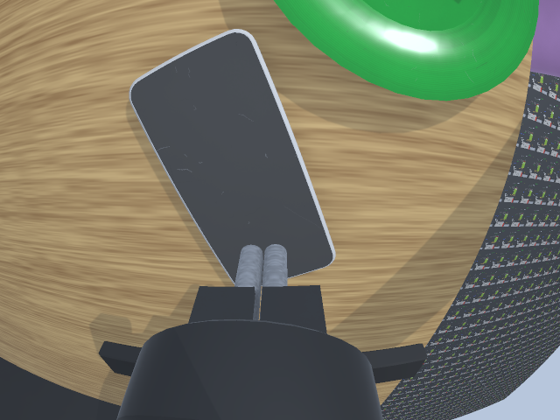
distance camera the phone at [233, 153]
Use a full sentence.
The phone at [233, 153] is at a depth of 13.8cm.
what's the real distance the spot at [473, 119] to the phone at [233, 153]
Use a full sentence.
The spot at [473, 119] and the phone at [233, 153] sit about 14.4cm from each other.
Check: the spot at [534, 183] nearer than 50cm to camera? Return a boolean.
false
